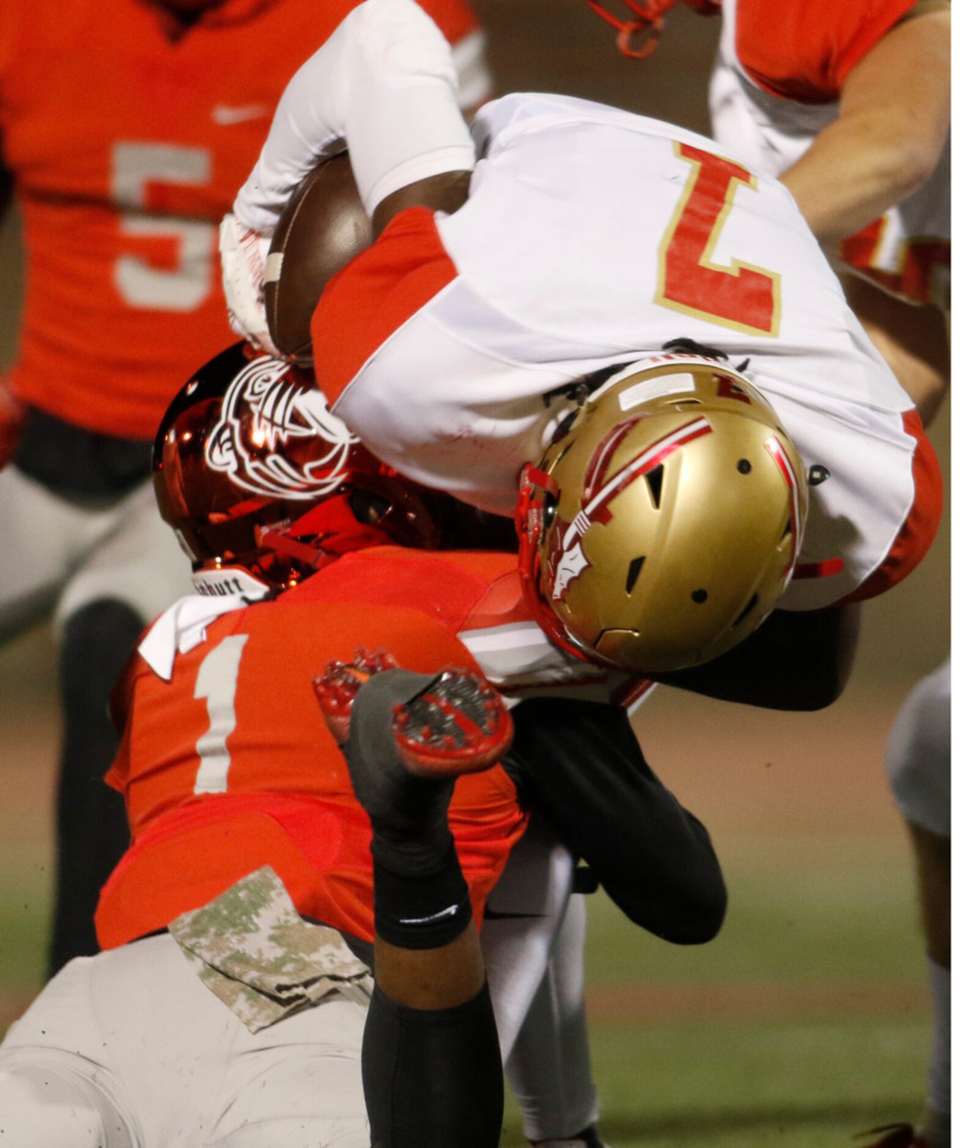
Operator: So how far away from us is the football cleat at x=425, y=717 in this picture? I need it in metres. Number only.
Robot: 1.51
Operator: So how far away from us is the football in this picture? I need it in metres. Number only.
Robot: 1.82
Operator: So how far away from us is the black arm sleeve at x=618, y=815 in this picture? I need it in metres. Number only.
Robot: 1.84
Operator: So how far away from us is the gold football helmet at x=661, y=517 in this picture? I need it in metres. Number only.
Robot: 1.57
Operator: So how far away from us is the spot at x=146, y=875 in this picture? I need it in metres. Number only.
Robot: 1.78
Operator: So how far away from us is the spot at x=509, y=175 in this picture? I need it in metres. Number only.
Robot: 1.68
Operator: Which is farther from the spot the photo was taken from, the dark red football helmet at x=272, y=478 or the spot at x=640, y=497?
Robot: dark red football helmet at x=272, y=478
